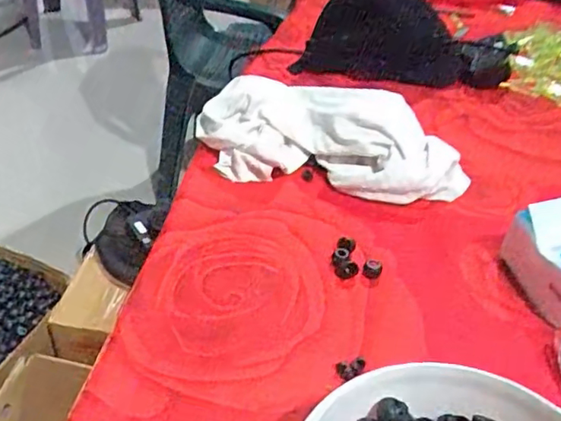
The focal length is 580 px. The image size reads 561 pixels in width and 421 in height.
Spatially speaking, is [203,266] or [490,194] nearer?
[203,266]

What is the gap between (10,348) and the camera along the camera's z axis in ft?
2.475

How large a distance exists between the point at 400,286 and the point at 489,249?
0.299 feet

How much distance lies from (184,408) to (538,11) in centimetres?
76.3

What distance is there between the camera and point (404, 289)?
0.451 meters

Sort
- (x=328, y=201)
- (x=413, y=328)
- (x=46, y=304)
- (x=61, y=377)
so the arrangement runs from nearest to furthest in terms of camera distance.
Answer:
1. (x=413, y=328)
2. (x=328, y=201)
3. (x=61, y=377)
4. (x=46, y=304)

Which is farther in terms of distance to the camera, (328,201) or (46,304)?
(46,304)

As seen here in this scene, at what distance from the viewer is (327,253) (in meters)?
0.481

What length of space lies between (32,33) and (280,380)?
5.861 feet

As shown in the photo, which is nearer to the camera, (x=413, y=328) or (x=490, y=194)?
(x=413, y=328)

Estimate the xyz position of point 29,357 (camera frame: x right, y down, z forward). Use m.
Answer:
(-0.323, 0.189, 0.742)

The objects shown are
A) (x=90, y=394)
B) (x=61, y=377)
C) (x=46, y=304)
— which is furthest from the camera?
(x=46, y=304)

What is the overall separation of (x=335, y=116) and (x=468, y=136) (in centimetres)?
15.5

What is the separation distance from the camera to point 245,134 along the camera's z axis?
0.572 metres

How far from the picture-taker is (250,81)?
0.590 metres

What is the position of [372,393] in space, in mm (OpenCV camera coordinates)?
(50, 99, 314)

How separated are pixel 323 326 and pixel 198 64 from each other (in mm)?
763

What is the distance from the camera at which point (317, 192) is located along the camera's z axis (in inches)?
21.45

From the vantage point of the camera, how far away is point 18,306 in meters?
0.804

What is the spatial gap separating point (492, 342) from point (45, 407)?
1.823ft

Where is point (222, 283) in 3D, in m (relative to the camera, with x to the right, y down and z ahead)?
(-0.045, 0.056, 0.446)

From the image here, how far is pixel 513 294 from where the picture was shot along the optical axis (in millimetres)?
441

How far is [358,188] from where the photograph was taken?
53.6 centimetres
